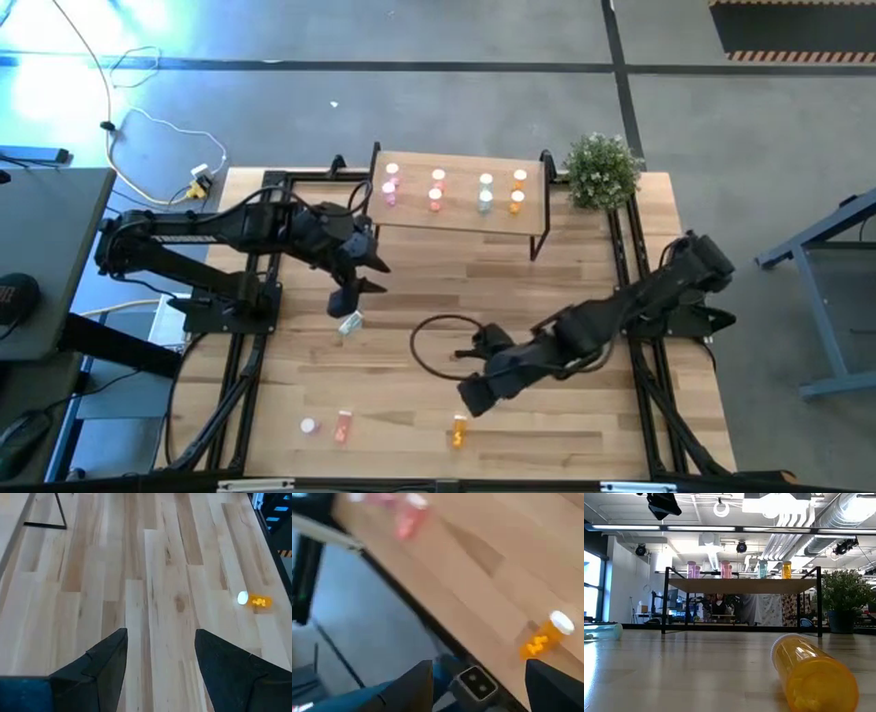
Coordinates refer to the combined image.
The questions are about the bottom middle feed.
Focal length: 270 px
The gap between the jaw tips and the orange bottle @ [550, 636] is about 0.20 m.
